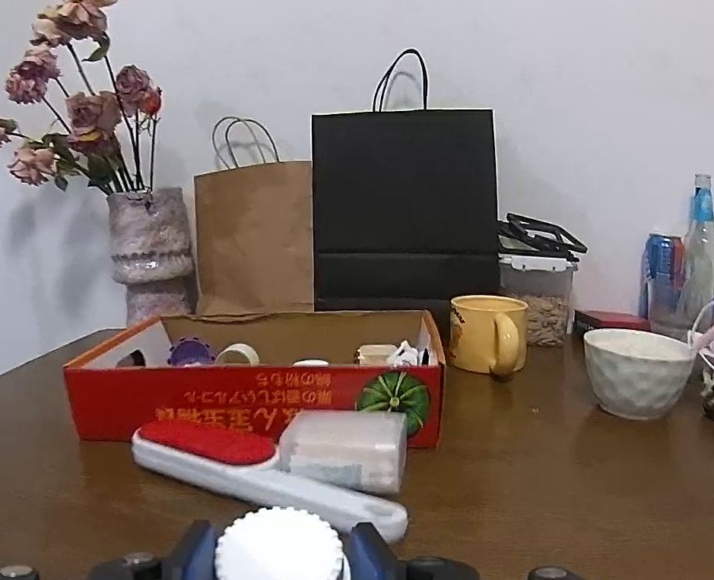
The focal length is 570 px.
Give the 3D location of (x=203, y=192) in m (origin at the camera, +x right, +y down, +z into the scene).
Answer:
(-0.244, -0.164, 0.892)

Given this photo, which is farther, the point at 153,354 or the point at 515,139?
the point at 515,139

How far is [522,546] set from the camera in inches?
11.97

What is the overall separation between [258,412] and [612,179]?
26.37 inches

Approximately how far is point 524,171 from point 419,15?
0.293 meters

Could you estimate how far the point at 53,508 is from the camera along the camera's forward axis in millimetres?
341

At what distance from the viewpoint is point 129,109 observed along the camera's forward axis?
74.0 centimetres

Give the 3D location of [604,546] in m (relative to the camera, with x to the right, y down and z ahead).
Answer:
(0.157, 0.147, 0.298)

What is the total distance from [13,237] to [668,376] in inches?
45.08

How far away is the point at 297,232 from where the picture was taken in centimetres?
83.7

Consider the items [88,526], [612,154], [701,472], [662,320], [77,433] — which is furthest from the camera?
[612,154]

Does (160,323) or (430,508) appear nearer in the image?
(430,508)

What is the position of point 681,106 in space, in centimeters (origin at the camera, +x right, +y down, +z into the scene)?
(52.3, -31.8, 77.1)

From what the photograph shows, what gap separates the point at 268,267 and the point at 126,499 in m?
0.520

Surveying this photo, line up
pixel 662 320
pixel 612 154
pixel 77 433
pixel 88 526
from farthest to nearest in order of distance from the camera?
pixel 612 154
pixel 662 320
pixel 77 433
pixel 88 526

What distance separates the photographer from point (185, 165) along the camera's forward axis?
0.927 m

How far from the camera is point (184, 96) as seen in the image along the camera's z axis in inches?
35.76

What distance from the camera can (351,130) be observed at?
0.771 m

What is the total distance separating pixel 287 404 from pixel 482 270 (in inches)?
15.95

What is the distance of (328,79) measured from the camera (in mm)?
866

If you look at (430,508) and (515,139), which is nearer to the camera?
(430,508)

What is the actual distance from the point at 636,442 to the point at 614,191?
49.5 centimetres

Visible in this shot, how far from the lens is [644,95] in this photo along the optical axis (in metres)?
0.783
